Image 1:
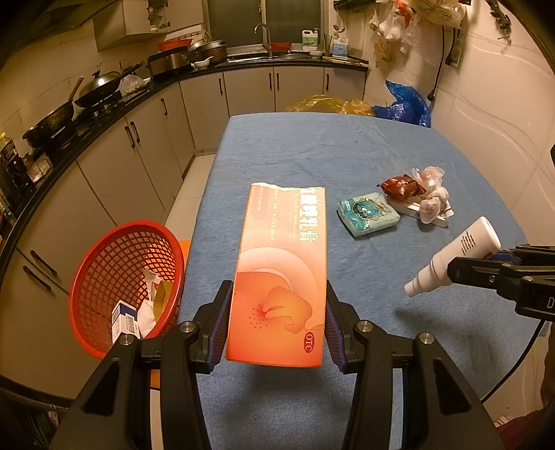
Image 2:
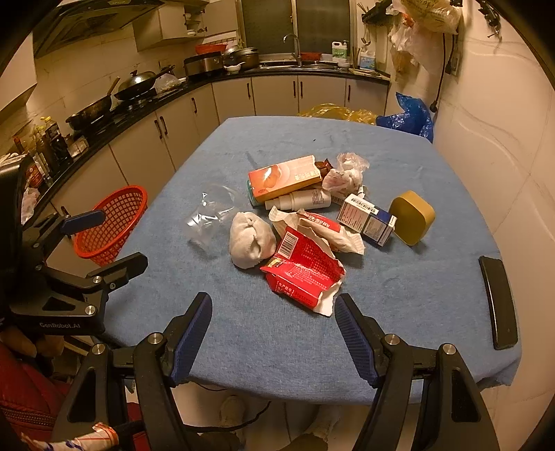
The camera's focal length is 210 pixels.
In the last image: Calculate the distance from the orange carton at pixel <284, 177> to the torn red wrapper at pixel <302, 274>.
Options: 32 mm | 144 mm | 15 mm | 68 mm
144 mm
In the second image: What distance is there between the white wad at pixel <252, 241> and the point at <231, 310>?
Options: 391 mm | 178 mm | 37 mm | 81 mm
81 mm
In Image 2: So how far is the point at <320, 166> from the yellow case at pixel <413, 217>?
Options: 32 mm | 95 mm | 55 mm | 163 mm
163 mm
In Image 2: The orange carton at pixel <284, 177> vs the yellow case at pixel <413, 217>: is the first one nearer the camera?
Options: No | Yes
No
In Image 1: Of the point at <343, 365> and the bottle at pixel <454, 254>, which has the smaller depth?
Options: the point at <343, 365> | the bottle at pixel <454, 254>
the point at <343, 365>
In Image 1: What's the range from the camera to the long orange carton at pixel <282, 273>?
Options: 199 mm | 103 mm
103 mm
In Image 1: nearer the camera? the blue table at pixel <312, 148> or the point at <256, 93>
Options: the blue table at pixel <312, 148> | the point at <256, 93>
the blue table at pixel <312, 148>
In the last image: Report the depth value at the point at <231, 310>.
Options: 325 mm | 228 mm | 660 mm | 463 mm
228 mm
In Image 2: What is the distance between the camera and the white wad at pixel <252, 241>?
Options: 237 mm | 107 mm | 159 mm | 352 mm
237 mm
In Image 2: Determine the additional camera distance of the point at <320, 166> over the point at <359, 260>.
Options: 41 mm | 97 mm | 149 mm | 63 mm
63 mm
